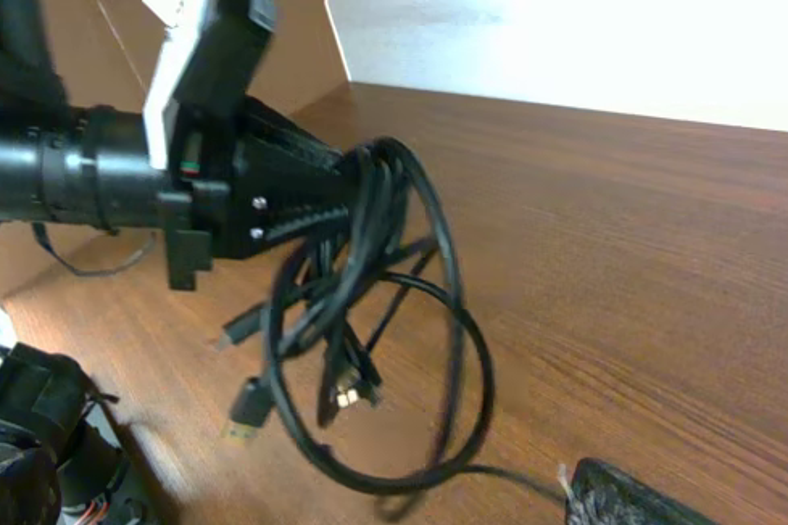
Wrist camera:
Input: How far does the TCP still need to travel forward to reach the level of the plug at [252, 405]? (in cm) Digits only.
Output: 11.4
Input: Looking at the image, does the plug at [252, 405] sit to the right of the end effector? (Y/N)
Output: N.
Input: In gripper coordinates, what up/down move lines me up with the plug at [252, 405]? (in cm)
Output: 6.9 down
